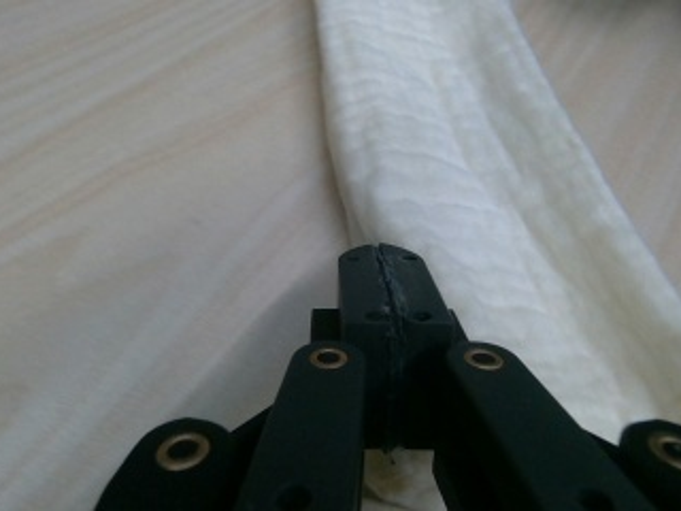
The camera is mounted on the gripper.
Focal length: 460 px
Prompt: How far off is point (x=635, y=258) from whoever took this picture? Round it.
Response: 4 inches

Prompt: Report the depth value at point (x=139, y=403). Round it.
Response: 4 inches

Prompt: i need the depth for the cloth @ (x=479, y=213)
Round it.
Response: 5 inches

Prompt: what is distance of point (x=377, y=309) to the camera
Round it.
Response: 3 inches

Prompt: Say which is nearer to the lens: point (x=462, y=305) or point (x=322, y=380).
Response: Point (x=322, y=380)

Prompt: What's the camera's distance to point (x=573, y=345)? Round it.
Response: 4 inches

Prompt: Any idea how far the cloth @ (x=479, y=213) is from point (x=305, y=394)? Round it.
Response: 3 inches

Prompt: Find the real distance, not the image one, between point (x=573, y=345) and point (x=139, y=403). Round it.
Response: 4 inches

